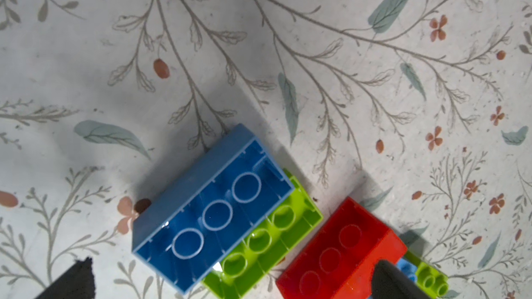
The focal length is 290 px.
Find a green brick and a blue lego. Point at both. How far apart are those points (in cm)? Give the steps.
Green brick: at (288, 225), depth ≈ 14.2 cm
Blue lego: at (231, 189), depth ≈ 11.7 cm
Gap across the image ≈ 3.6 cm
Depth gap = 14.2 - 11.7 = 2.5 cm
Distance = sqrt(gap across the image^2 + depth gap^2) = sqrt(3.6^2 + 2.5^2) = 4.4 cm
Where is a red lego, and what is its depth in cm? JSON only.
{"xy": [325, 283], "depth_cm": 14.4}
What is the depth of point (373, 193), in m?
0.172
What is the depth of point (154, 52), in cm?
11.7
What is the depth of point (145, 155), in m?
0.126
